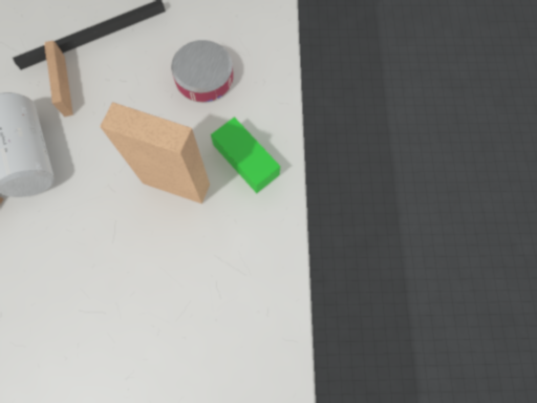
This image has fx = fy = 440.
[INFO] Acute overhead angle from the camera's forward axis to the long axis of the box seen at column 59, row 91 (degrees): 18
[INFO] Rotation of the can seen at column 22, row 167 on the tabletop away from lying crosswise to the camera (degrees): 68
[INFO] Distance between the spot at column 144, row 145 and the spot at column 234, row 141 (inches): 6
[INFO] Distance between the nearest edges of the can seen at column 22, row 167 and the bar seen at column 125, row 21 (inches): 3
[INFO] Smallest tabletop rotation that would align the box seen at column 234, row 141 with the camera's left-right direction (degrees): 49
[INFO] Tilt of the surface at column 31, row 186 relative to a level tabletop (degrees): 90
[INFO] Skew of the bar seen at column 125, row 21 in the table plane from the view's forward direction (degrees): 59
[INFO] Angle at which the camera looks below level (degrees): 73
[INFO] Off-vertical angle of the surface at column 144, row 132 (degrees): 90
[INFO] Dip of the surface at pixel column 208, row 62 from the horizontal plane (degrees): 0
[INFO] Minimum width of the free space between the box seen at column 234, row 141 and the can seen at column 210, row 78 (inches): 2
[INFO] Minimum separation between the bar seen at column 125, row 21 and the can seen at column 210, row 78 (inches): 4
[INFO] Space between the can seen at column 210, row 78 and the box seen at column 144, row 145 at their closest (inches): 4
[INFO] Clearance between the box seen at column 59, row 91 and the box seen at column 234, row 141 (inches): 8
